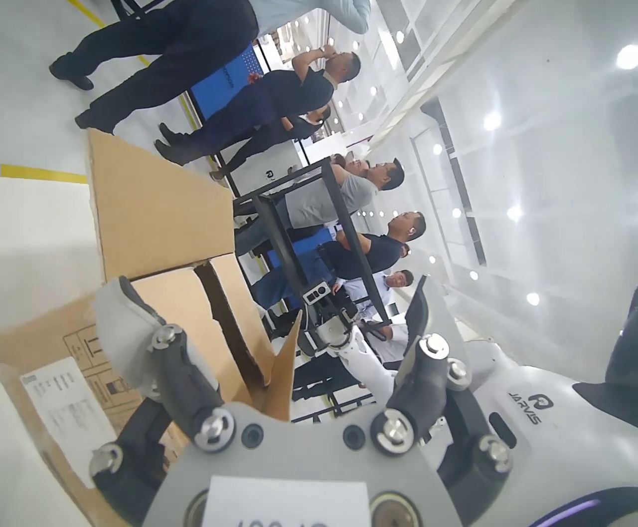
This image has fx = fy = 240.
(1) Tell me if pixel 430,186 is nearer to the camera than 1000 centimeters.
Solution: Yes.
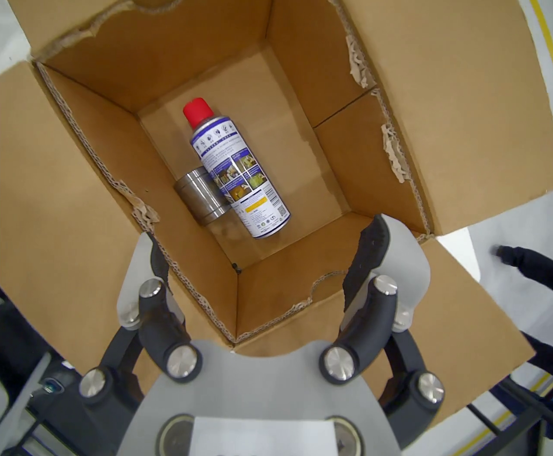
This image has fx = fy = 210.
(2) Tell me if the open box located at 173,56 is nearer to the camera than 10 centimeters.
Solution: No.
